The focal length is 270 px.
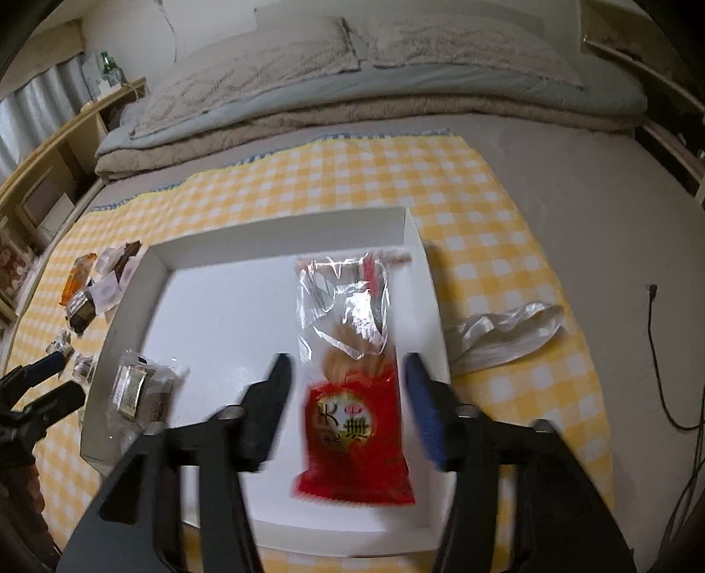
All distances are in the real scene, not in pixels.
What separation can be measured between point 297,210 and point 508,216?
0.902 ft

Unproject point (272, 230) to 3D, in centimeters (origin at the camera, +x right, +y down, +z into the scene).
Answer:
(-7.8, -6.4, 27.7)

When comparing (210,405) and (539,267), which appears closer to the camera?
(210,405)

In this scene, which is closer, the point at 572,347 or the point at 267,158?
the point at 572,347

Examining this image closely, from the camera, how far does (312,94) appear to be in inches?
20.98

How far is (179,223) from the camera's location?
380 millimetres

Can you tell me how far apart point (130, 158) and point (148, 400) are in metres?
0.813

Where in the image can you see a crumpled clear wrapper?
[506, 331]

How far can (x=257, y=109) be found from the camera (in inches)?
21.69

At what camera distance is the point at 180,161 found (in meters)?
0.607

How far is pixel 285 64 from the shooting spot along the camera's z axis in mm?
538

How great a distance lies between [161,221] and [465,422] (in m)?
0.522

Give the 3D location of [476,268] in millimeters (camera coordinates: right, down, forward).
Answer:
(132, -23, 253)

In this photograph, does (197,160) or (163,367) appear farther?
(197,160)

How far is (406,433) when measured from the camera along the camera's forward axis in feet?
0.574

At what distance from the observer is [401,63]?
49.7cm

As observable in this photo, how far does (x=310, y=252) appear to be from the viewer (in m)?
0.295

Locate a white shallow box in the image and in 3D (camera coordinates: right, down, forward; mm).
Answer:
(282, 229), at (-67, -64, 277)

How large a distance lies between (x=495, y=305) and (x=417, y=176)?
8.80 inches
